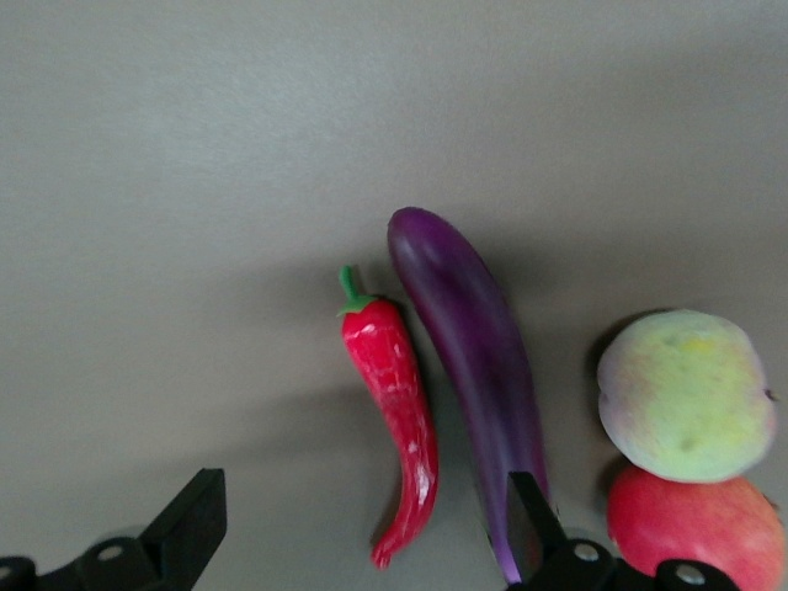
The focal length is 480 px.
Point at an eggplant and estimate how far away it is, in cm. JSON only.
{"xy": [461, 307], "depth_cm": 21.3}
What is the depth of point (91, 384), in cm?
24.4
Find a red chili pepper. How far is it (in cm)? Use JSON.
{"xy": [376, 337], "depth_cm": 22.9}
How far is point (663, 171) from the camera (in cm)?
24.1
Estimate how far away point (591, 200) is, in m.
0.242
